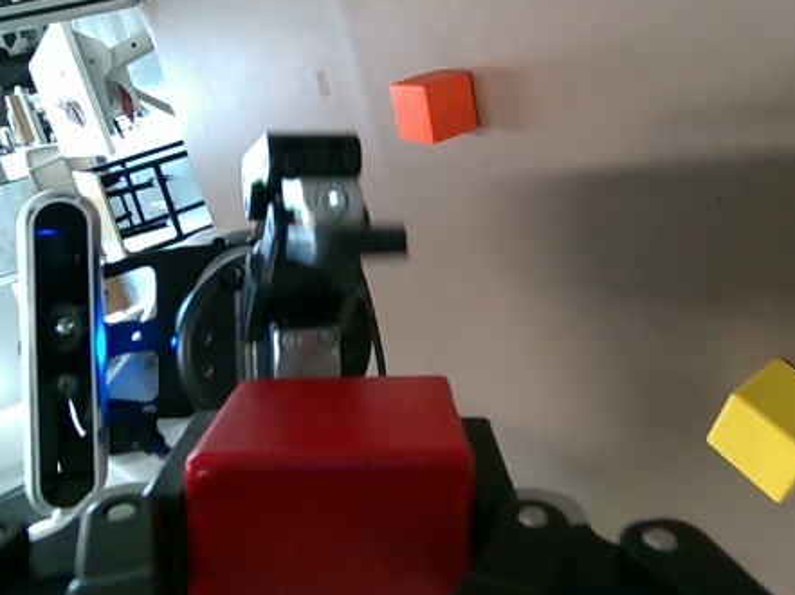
- Rebuilding this photo as paper cutout layers, should the yellow cube at (783, 426) be placed in front of the orange cube at (435, 105)?
- yes
- Zoomed in at the bottom of this image and scrolling up, which of the orange cube at (435, 105) or the yellow cube at (783, 426) comes into view first?
- the yellow cube
- In 'from the camera, the orange cube at (435, 105) is on the ___ of the yellow cube at (783, 426)', which option is incorrect, left or right?
- right
- Using a heat-style depth colormap where near is light and far is dark, would the orange cube at (435, 105) or the yellow cube at (783, 426) be the darker patch? Answer the yellow cube at (783, 426) or the orange cube at (435, 105).
- the orange cube
- Would a small pan to the right move the yellow cube at (783, 426) closer to the edge of the picture?
- no
- A curtain is raised over the photo from its bottom edge. Which of the orange cube at (435, 105) or the yellow cube at (783, 426) gets covered first?
- the yellow cube
